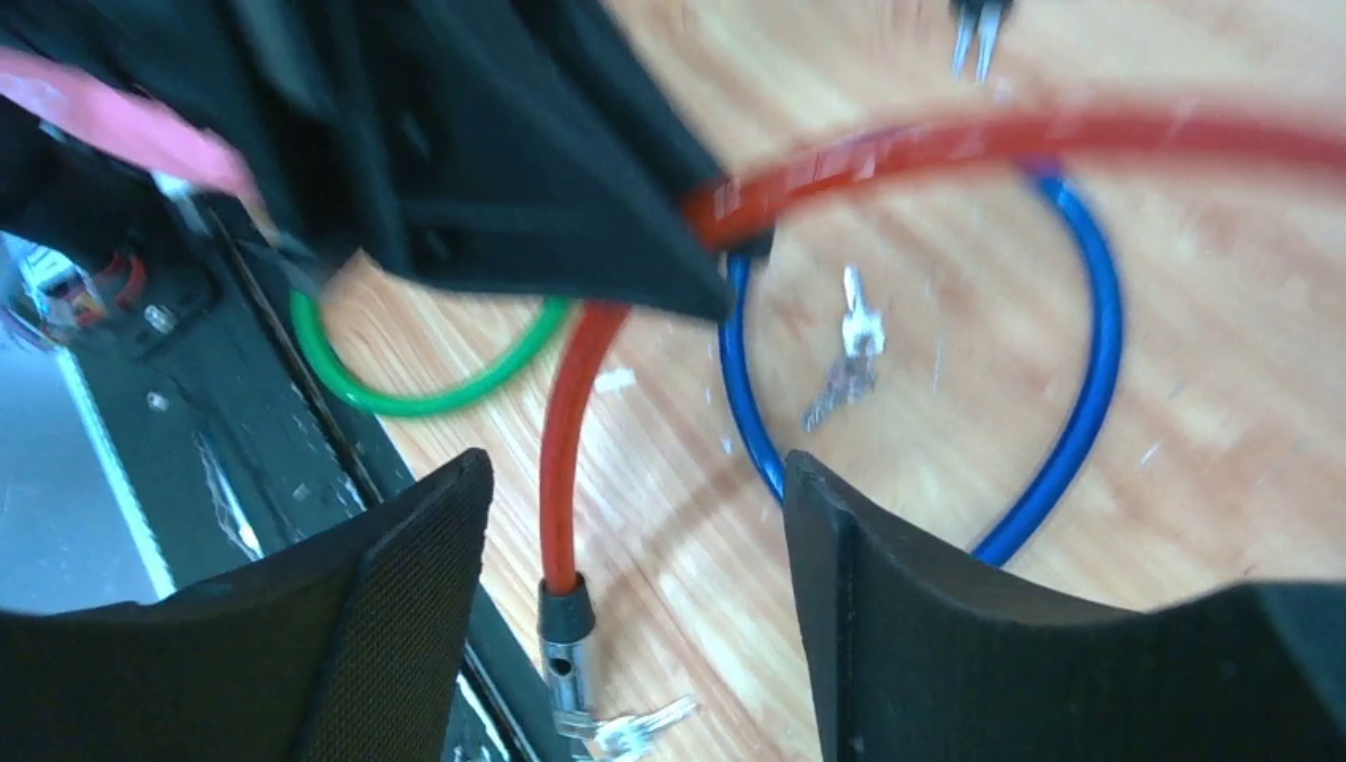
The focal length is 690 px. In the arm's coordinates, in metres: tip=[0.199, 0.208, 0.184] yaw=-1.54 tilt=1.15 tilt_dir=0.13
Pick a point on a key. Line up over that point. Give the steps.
Key: at (635, 727)
Spot straight below the gripper: (740, 521)
Offset right in the picture ≈ -0.051 m
Offset up in the picture ≈ -0.090 m
Picture right, in the arm's axes = (cos(yaw), sin(yaw)) = (cos(-1.54), sin(-1.54)) = (0.031, -1.000)
Picture up, in the arm's axes = (-sin(yaw), cos(yaw)) = (1.000, 0.031)
Move = offset right * picture right + offset up * picture up = -0.051 * (0.031, -1.000) + (-0.090) * (1.000, 0.031) = (-0.092, 0.048) m
Target = tip + move = (0.199, 0.208) + (-0.092, 0.048) = (0.107, 0.256) m
Length of the move = sqrt((-0.092)^2 + 0.048^2) = 0.104 m
Lined up before moving (within 0.02 m)? 0.104 >= 0.02, so no
